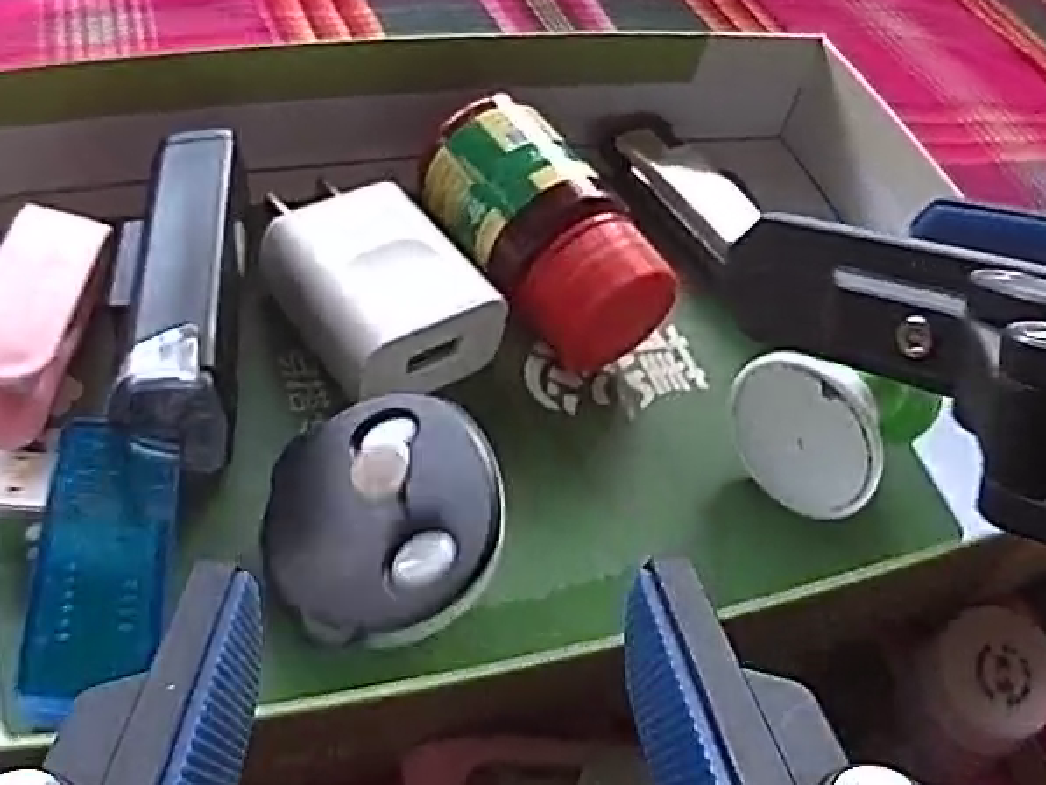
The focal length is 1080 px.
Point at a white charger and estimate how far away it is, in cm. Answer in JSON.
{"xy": [379, 286], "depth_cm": 20.1}
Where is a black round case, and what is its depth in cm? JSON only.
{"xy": [379, 514], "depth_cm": 16.9}
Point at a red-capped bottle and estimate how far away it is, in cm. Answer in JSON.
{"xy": [545, 225], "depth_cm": 21.3}
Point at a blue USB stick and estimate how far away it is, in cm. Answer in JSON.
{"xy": [90, 584], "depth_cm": 15.6}
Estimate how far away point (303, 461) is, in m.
0.182
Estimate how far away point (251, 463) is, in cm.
19.4
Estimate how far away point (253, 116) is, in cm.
23.7
